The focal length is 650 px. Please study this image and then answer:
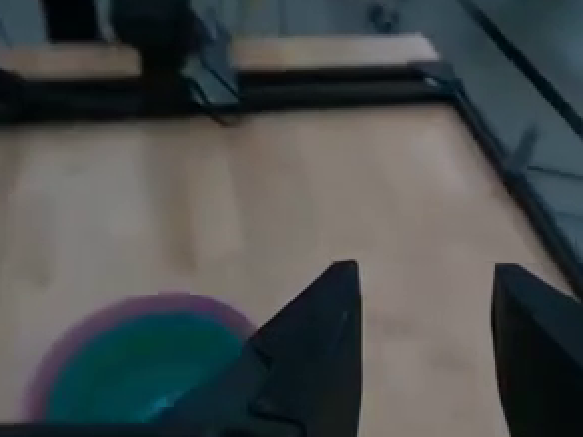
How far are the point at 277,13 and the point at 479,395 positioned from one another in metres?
2.43

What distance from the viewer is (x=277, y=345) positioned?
7.5cm

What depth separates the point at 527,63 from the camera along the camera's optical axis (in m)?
2.52

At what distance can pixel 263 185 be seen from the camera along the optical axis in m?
0.70

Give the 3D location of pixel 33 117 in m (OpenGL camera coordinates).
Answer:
(-0.293, 0.117, -0.769)

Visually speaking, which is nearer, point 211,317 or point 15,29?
point 211,317

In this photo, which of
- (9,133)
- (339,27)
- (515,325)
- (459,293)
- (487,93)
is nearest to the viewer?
(515,325)

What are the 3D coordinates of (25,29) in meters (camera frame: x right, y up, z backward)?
(-0.977, 0.703, -2.467)

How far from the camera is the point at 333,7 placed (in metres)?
2.79

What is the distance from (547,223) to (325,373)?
642 millimetres

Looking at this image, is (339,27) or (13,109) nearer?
(13,109)

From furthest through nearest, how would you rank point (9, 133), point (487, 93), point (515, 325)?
point (487, 93), point (9, 133), point (515, 325)

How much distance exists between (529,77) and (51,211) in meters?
2.19

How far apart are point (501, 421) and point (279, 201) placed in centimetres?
30.7

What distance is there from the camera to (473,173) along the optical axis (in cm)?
73.1

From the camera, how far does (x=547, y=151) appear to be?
2073mm

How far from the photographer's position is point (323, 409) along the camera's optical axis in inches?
2.71

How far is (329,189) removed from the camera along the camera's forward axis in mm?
699

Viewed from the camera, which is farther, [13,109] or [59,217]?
[13,109]

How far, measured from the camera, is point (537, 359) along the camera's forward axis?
0.253 feet

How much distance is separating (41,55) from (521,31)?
2397 mm

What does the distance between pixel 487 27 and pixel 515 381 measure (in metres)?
2.91

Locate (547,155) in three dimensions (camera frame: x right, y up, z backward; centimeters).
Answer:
(84.1, 20.6, -205.2)
